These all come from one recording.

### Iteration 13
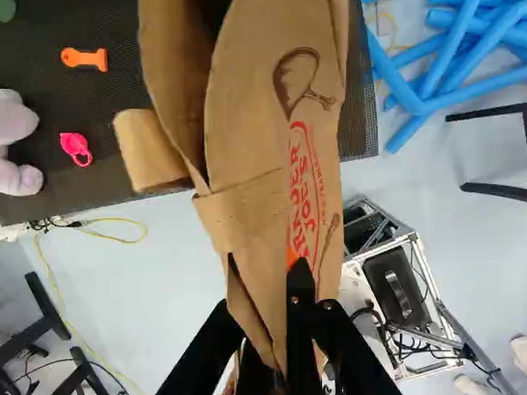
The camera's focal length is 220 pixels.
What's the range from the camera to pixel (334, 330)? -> 4.1 in
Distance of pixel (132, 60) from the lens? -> 20.1 in
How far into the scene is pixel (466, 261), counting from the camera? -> 42.8 in

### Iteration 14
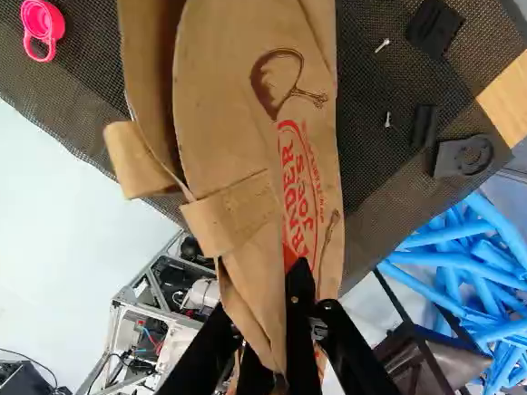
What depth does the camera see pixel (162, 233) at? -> 46.9 in
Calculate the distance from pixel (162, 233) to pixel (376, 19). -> 47.6 in
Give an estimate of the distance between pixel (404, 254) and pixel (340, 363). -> 43.3 in

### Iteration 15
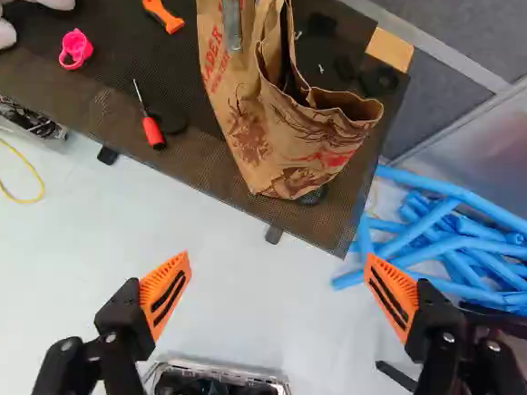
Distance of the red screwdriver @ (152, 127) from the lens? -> 18.0 in
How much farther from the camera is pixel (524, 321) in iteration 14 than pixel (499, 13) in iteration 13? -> 5.6 in
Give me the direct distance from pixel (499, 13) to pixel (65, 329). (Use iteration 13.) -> 122.0 in
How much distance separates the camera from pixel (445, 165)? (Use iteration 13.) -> 40.1 in
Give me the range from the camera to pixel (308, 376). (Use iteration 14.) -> 3.3 in
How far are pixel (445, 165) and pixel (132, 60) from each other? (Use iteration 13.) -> 51.0 in
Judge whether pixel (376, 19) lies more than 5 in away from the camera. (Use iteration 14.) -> yes
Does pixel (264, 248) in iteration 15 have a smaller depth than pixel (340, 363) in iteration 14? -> no
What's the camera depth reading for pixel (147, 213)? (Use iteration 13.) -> 52.0 in
